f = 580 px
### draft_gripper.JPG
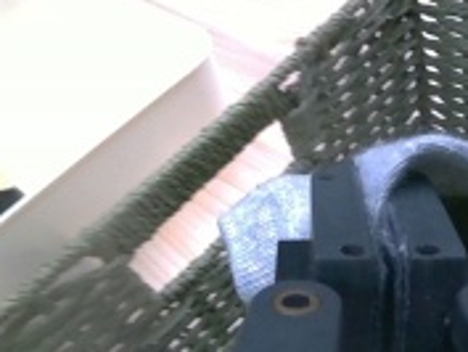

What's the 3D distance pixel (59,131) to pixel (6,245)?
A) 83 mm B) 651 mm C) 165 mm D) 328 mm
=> C) 165 mm
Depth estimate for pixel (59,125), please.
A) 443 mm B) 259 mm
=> A) 443 mm
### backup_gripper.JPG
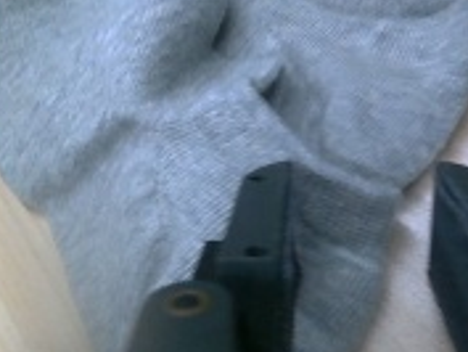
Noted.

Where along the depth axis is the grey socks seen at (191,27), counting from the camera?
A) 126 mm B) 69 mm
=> A) 126 mm
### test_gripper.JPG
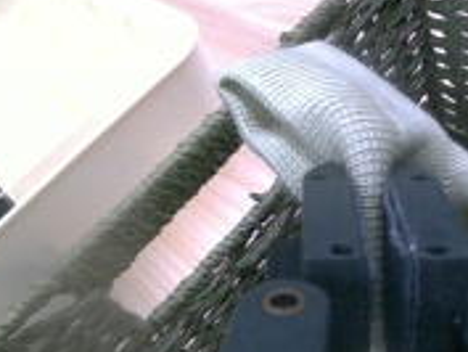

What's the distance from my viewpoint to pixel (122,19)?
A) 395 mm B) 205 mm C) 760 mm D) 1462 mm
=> A) 395 mm
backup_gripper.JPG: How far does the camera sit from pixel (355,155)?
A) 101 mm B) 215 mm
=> A) 101 mm
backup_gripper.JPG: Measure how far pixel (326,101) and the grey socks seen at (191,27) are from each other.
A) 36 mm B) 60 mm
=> A) 36 mm
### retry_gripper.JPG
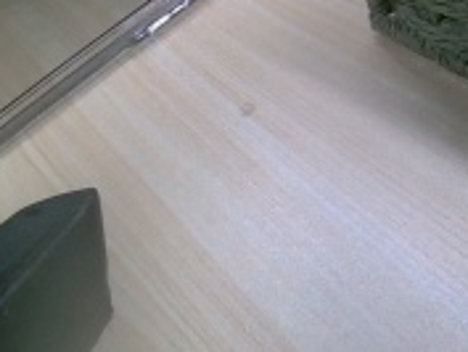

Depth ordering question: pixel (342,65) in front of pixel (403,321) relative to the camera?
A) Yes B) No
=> B) No
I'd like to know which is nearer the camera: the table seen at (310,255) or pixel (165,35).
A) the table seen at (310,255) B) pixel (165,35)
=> A) the table seen at (310,255)
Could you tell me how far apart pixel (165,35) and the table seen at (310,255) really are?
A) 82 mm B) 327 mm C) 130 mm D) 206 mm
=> C) 130 mm
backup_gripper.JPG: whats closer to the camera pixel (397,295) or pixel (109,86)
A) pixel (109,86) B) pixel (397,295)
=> B) pixel (397,295)
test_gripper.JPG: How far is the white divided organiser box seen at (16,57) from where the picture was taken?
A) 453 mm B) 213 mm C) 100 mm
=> A) 453 mm
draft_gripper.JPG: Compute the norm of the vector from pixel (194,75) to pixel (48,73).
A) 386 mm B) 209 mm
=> B) 209 mm
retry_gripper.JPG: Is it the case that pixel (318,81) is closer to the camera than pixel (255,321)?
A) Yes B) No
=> B) No
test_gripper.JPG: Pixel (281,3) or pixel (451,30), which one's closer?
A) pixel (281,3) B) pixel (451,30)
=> B) pixel (451,30)
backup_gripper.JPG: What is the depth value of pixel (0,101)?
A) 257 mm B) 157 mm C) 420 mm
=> B) 157 mm
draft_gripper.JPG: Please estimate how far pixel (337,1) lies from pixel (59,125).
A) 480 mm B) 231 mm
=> B) 231 mm
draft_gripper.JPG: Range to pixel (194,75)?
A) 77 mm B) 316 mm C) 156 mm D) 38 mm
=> B) 316 mm
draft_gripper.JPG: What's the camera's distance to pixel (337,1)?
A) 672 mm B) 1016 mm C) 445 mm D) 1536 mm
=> C) 445 mm
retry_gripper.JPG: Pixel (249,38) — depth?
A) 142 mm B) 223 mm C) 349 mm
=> B) 223 mm
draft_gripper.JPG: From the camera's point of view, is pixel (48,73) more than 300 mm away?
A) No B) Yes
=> B) Yes
